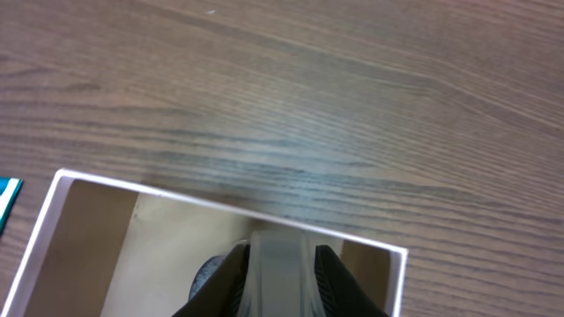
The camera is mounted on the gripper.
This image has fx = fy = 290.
Question: Estimate the distance from the camera to the spot at pixel (x=20, y=261).
Answer: 0.227 meters.

Question: Find the depth of the spot at pixel (x=530, y=144).
Answer: 0.282 meters.

Question: Camera distance of the spot at pixel (x=199, y=122)?
Answer: 0.257 meters.

Question: How far is the spot at pixel (x=347, y=86) from me, looking through this camera?
Answer: 0.276 meters.

Question: How far is the spot at pixel (x=218, y=144) from me, looking through this camera?
Answer: 0.256 meters.

Question: How far away from the viewer does the spot at pixel (x=404, y=42) sit?
Answer: 0.289 meters.

Question: Tell me the distance between the camera and the spot at pixel (x=538, y=261).
Answer: 0.263 meters.

